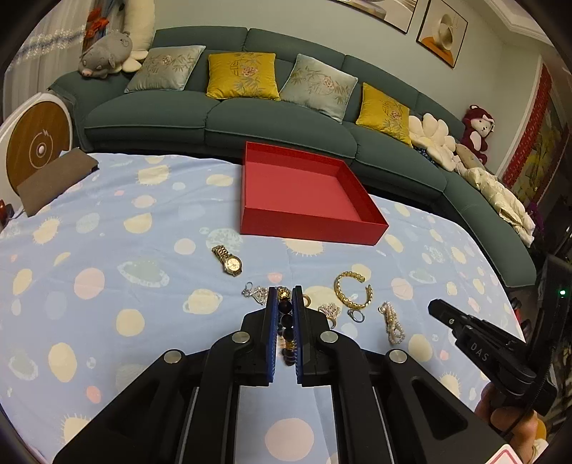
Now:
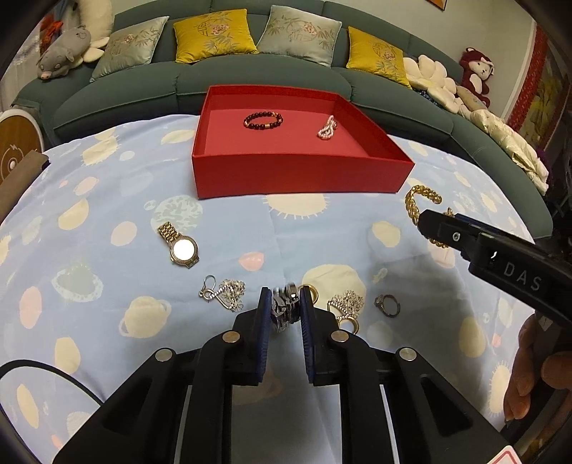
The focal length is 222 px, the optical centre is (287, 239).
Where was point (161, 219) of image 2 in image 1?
[214, 242]
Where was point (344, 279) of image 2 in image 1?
[329, 295]
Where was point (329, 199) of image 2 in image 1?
[325, 246]
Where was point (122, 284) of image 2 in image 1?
[186, 279]
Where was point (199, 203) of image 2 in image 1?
[240, 236]
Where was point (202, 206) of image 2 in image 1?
[242, 239]
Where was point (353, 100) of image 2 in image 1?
[357, 157]
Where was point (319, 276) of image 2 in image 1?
[314, 292]
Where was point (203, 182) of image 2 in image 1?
[247, 223]
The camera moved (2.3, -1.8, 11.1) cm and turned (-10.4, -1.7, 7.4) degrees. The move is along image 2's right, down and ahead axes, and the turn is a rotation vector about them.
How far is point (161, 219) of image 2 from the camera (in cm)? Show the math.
In image 1: (214, 242)
Lens distortion: too large to triangulate
Depth by eye: about 18.1 cm
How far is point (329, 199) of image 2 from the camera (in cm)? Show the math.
In image 1: (325, 246)
Lens distortion: small
With the camera's turn undone = (325, 246) rotated by (10.4, 1.7, -7.4) degrees = (330, 200)
Parallax in x = 330 - 329 = 1 px, too small to triangulate
Depth by eye: about 22.8 cm
